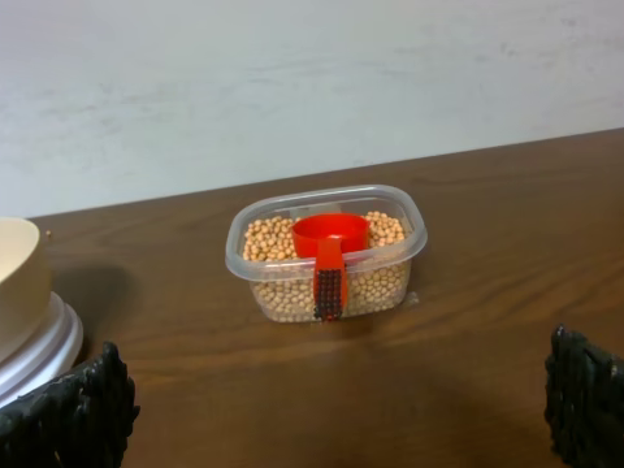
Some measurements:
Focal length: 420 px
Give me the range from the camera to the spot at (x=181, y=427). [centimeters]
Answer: 28.6 cm
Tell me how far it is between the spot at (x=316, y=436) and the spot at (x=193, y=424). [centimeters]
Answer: 8.5 cm
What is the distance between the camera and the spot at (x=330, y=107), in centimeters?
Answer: 58.0 cm
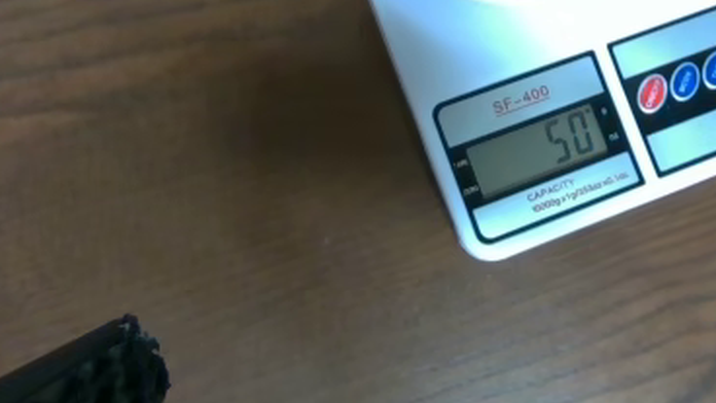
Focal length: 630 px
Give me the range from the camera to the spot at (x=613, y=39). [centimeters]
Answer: 23.0 cm
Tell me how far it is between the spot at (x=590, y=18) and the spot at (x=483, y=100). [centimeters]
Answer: 5.4 cm
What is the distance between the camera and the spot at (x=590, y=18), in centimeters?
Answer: 23.1 cm
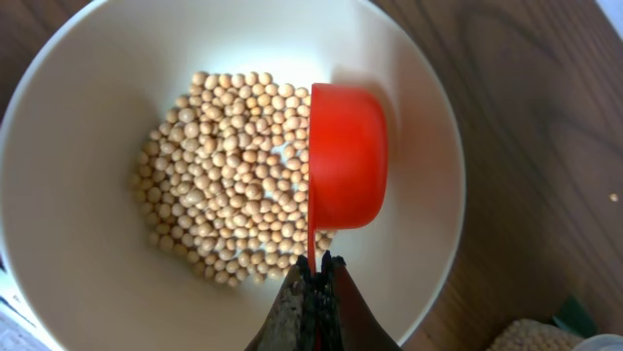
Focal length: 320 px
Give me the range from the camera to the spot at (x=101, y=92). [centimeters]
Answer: 12.3 cm
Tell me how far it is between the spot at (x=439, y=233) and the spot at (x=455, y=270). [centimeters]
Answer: 14.0 cm
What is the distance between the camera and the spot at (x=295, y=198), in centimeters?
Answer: 17.6 cm
